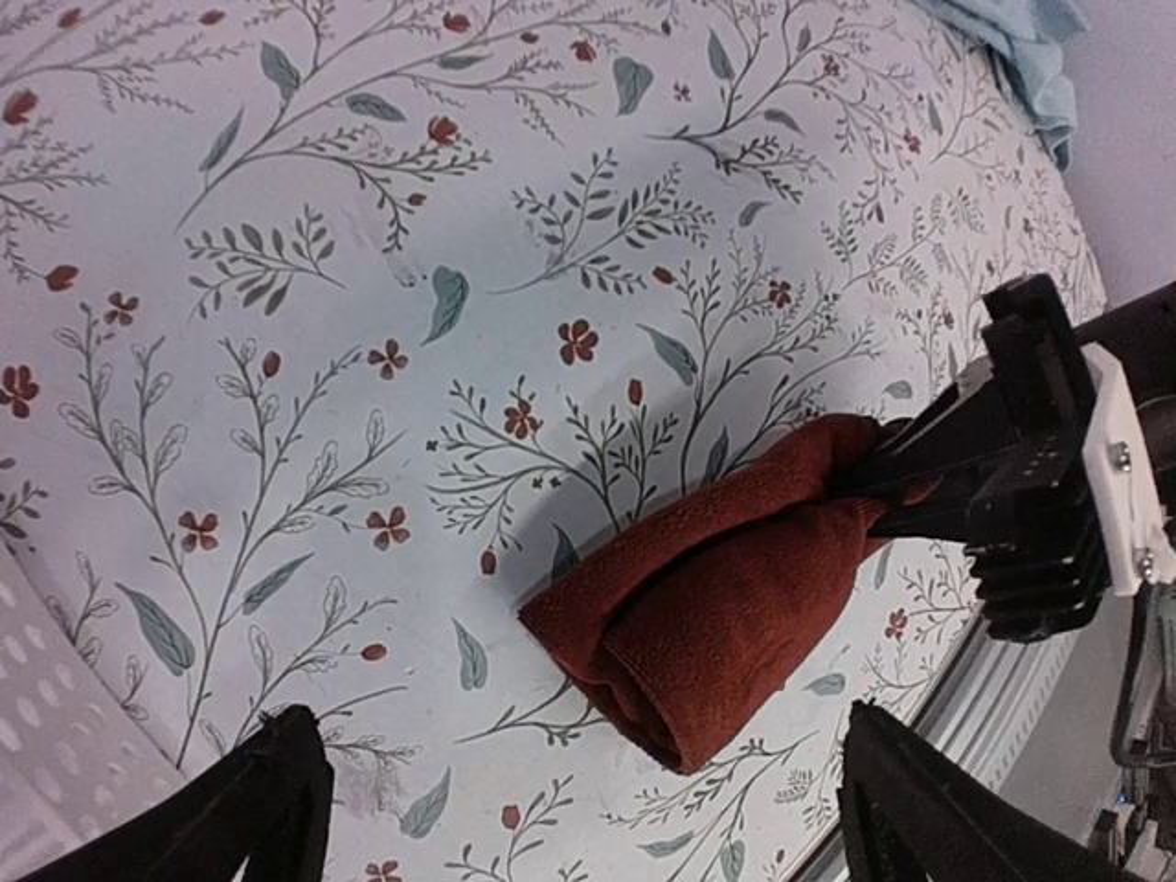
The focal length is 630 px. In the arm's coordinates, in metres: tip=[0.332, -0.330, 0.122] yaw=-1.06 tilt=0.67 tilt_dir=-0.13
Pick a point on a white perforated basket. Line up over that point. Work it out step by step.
White perforated basket: pixel (79, 767)
Going straight down, the gripper lands at: (436, 610)
Gap right in the image ~ -0.132 m
Gap up in the image ~ -0.056 m
Image right, in the arm's axes = (cos(yaw), sin(yaw)) = (cos(-1.06), sin(-1.06)) = (0.489, -0.872)
Image up, in the arm's axes = (-sin(yaw), cos(yaw)) = (0.872, 0.489)
Move = gap right * image right + gap up * image up = -0.132 * (0.489, -0.872) + (-0.056) * (0.872, 0.489) = (-0.113, 0.088) m
New position = tip + move = (0.332, -0.330) + (-0.113, 0.088) = (0.219, -0.242) m
Distance to move = sqrt((-0.113)**2 + 0.088**2) = 0.143 m
Lined up already (within 0.02 m)? 0.143 >= 0.02, so no
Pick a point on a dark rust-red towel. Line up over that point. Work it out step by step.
Dark rust-red towel: pixel (688, 620)
Going straight down, the gripper lands at: (436, 610)
Gap right in the image ~ 0.068 m
Gap up in the image ~ 0.000 m
Image right, in the arm's axes = (cos(yaw), sin(yaw)) = (cos(-1.06), sin(-1.06)) = (0.489, -0.872)
Image up, in the arm's axes = (-sin(yaw), cos(yaw)) = (0.872, 0.489)
Move = gap right * image right + gap up * image up = 0.068 * (0.489, -0.872) + 0.000 * (0.872, 0.489) = (0.033, -0.059) m
New position = tip + move = (0.332, -0.330) + (0.033, -0.059) = (0.365, -0.389) m
Distance to move = sqrt(0.033**2 + (-0.059)**2) = 0.068 m
Lined up already (within 0.02 m)? 0.068 >= 0.02, so no
